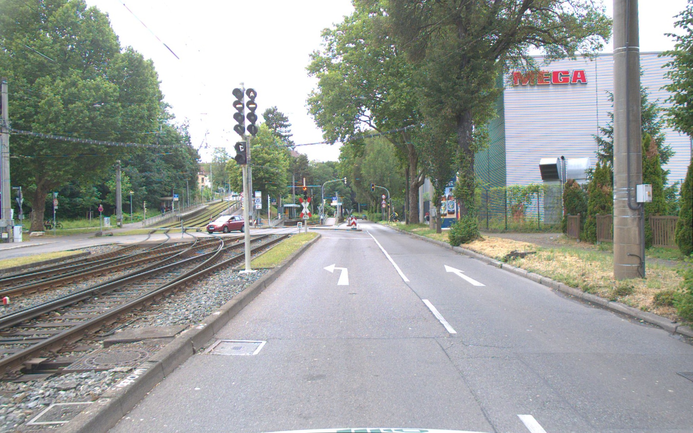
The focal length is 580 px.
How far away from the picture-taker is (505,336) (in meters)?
7.33

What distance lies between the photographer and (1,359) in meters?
6.37

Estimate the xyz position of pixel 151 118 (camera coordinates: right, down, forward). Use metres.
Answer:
(-19.16, -8.58, 55.65)

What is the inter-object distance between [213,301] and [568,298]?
21.1ft

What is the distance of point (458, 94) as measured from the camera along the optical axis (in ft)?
77.7

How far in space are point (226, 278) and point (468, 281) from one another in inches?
225

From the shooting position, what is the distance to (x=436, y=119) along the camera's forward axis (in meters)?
26.0

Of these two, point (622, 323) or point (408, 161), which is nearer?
point (622, 323)

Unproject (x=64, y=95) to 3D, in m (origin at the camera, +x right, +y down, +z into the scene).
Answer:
(-23.80, -9.28, 48.21)

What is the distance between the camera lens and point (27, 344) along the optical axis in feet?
23.9

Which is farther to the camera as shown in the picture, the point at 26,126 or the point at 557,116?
the point at 26,126

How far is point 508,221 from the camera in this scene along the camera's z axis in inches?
1455

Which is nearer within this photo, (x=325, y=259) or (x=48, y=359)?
(x=48, y=359)

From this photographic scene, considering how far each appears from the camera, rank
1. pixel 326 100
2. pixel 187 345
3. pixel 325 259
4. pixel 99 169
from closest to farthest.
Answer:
1. pixel 187 345
2. pixel 325 259
3. pixel 326 100
4. pixel 99 169

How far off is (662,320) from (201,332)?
6.22 meters

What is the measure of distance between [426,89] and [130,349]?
69.1ft

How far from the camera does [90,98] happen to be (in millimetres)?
48500

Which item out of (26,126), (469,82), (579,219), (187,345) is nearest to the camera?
(187,345)

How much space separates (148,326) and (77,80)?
4839cm

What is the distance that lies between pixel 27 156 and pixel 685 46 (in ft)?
173

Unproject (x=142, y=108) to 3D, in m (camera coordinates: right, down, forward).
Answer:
(-19.34, -9.23, 53.84)

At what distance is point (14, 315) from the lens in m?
8.74

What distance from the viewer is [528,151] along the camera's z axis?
44803 millimetres
